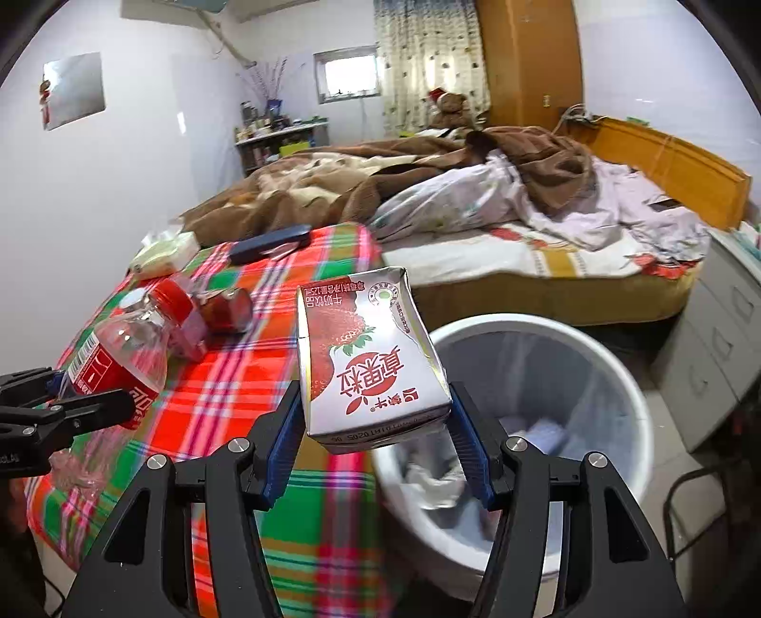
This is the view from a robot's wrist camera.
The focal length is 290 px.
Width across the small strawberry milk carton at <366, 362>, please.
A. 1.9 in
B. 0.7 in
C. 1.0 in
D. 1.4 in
A
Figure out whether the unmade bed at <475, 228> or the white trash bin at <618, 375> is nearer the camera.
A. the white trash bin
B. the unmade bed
A
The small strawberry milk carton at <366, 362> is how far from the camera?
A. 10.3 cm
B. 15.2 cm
A
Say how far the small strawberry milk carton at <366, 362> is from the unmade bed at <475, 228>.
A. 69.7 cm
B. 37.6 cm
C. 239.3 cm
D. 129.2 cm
A
